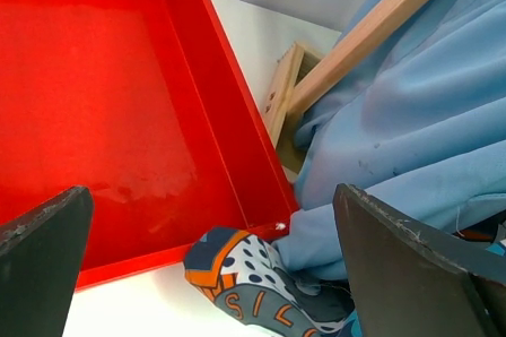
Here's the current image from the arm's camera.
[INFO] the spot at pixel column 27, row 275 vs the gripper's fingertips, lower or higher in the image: lower
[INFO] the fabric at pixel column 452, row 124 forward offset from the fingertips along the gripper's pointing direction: 10cm
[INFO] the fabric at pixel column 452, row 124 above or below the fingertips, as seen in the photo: above
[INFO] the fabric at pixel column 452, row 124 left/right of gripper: right
